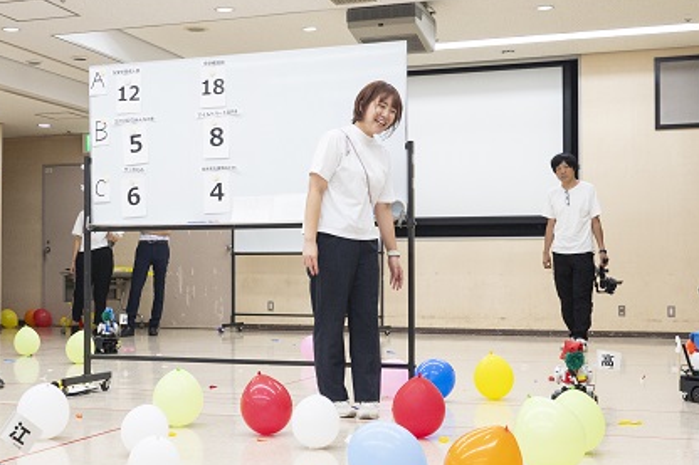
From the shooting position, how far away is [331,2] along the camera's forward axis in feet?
25.8

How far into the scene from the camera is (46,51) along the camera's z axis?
30.4ft

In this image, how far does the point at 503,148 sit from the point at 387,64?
250 inches

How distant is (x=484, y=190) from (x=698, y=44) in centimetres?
268

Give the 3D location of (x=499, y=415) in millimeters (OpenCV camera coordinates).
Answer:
(687, 844, 4308)

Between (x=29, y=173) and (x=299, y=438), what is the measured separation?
11078mm

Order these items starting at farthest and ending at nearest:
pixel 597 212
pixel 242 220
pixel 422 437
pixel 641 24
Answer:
1. pixel 641 24
2. pixel 597 212
3. pixel 242 220
4. pixel 422 437

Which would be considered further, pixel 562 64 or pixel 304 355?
pixel 562 64

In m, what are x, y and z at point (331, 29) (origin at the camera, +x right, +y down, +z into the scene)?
(-0.18, -1.99, 9.18)

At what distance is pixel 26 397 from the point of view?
332cm

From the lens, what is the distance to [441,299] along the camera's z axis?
36.2ft

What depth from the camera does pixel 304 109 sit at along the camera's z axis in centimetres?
474

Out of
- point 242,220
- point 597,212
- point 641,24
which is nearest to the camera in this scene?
point 242,220

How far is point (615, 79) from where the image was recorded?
10.6 metres

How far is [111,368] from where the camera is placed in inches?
253

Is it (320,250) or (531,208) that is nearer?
(320,250)

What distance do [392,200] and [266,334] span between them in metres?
6.81

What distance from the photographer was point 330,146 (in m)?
3.91

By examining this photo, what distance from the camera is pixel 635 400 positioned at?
16.3ft

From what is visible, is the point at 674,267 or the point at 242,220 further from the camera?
the point at 674,267

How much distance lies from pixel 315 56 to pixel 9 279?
996 centimetres

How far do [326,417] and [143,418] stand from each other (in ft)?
2.12

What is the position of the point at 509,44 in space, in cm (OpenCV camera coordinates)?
(167, -197, 998)
